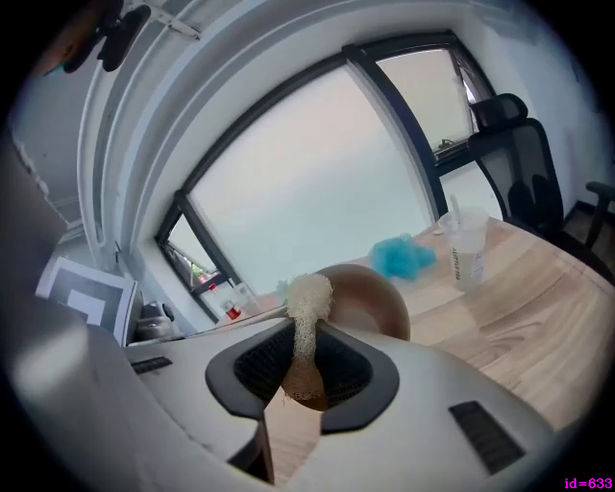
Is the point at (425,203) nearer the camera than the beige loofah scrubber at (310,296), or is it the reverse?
Should be the beige loofah scrubber at (310,296).
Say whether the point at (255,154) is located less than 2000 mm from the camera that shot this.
Yep.
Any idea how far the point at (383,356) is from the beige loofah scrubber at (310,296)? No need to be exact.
About 64 mm, straight-line.
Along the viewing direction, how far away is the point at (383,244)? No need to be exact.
Estimated at 393 mm.
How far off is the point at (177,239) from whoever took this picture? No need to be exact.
Maybe 1327 mm.
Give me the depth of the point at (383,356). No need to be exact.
Looks like 52 mm.
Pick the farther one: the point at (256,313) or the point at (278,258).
It would be the point at (278,258).
